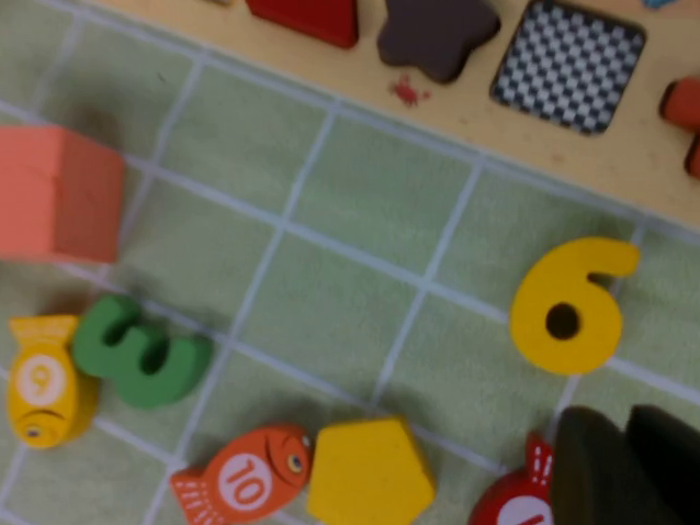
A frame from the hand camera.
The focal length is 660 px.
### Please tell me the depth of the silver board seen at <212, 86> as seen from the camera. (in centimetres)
Not in frame.

